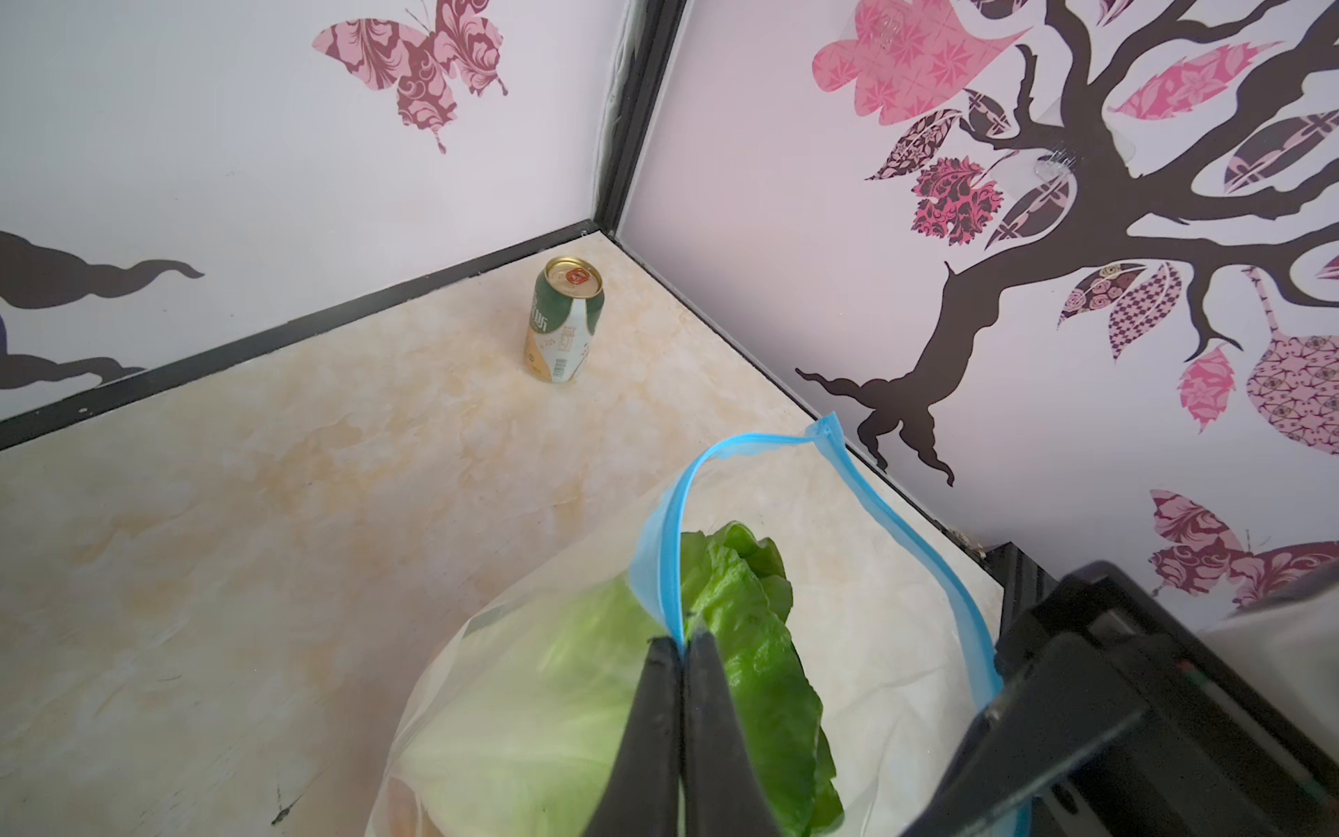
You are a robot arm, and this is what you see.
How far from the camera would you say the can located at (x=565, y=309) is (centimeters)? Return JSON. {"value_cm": 42.6}
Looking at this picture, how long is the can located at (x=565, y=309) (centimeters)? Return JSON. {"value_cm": 12.0}
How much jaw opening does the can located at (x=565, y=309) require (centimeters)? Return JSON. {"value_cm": 6.2}
